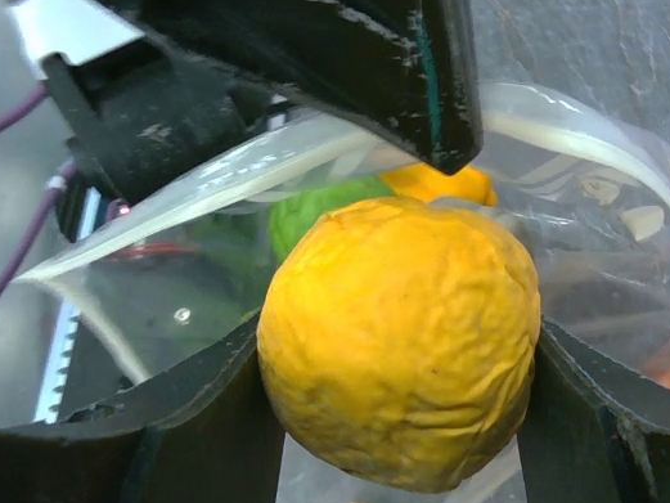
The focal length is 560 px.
is the camera less than 16 cm away from the wrinkled yellow-orange round fruit near (399, 340) yes
Camera distance of the point at (458, 346)? A rough figure will do. 9 cm
Taking depth into account, what's the distance between the point at (476, 371) and the point at (342, 155)? A rough figure will do. 8 cm
In the actual world, the wrinkled yellow-orange round fruit near (399, 340) is how far from the point at (458, 346)? A rough figure will do. 1 cm
Identify the one closer to the camera: the point at (342, 155) or the point at (217, 3). the point at (217, 3)
